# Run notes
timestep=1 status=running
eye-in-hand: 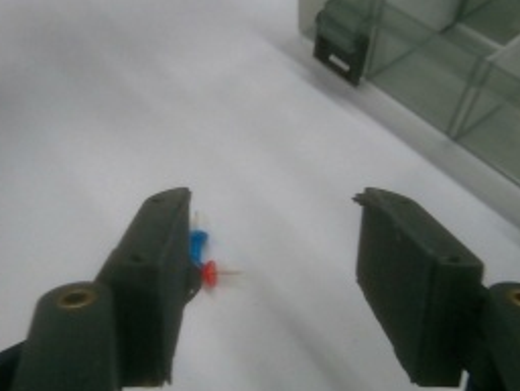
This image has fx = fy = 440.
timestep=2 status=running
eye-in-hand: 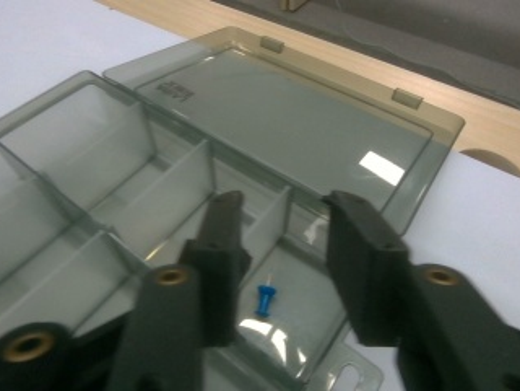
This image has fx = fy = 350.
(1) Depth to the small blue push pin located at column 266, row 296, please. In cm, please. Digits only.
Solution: 17
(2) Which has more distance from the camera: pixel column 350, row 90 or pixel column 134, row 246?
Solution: pixel column 350, row 90
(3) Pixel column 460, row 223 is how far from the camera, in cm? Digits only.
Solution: 20
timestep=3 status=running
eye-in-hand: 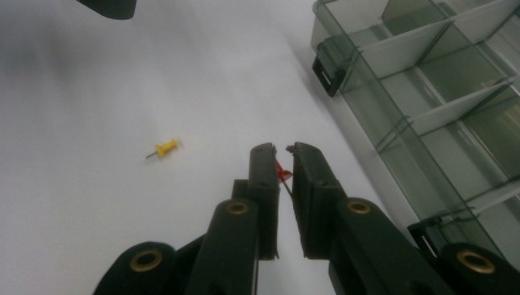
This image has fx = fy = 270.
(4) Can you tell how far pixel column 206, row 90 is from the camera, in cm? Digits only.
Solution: 19
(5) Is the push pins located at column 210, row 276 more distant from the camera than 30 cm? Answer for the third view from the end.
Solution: No
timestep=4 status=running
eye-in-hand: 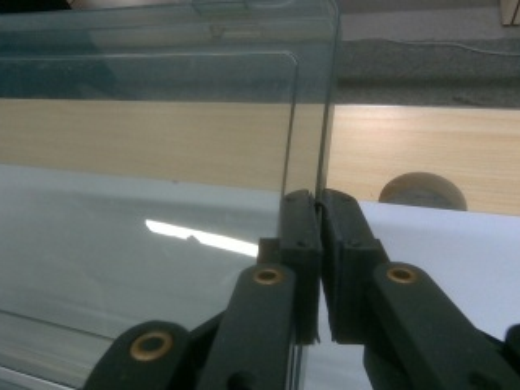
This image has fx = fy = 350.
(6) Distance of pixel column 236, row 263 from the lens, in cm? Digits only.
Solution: 18
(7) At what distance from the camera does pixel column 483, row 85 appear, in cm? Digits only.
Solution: 110
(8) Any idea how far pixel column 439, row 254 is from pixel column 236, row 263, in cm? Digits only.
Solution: 10
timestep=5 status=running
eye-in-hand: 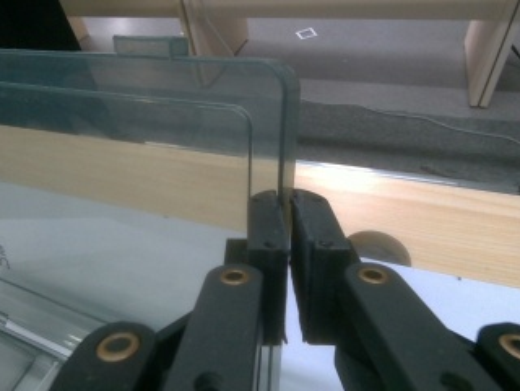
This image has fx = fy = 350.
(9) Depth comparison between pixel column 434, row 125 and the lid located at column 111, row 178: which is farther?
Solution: pixel column 434, row 125
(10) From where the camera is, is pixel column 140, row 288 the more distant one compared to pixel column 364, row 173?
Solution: No
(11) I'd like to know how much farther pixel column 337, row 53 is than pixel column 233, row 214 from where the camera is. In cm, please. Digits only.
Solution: 172
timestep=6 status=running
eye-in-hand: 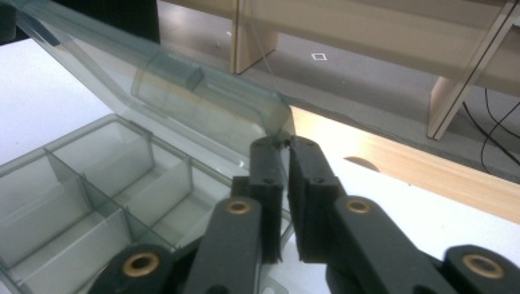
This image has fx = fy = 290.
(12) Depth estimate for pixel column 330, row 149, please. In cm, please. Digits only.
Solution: 36
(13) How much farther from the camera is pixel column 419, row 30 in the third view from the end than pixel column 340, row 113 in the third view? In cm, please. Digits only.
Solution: 116
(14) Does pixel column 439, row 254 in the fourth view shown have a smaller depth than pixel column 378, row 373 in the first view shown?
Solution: No
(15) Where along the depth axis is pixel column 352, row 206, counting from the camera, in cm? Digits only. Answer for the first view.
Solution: 17
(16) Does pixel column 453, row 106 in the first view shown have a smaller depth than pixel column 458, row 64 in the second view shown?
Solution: Yes
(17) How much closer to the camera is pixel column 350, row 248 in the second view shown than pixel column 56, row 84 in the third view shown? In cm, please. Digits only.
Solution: 11
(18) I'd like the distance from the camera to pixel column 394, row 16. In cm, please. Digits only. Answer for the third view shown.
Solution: 19
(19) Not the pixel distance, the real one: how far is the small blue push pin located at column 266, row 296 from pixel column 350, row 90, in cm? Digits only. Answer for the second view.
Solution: 17
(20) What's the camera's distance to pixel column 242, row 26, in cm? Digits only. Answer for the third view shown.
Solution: 21
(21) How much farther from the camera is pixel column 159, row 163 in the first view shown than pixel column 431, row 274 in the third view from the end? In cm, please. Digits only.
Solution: 3
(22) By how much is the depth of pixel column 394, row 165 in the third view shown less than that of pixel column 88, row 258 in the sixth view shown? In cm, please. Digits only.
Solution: 3
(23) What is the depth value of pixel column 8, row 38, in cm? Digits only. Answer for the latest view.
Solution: 18
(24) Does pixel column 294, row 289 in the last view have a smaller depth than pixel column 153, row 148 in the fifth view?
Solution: No
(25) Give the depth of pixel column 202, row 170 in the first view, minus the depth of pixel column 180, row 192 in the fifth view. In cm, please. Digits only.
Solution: 3
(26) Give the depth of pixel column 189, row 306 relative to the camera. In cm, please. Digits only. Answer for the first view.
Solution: 15
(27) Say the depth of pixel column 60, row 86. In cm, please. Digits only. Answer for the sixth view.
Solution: 37
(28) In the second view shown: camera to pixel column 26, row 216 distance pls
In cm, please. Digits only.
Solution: 17
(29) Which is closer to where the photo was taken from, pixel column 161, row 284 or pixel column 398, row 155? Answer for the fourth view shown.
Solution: pixel column 161, row 284
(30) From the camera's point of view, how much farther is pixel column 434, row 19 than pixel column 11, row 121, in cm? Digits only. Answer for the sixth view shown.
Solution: 94
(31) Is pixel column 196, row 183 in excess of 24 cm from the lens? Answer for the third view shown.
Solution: No
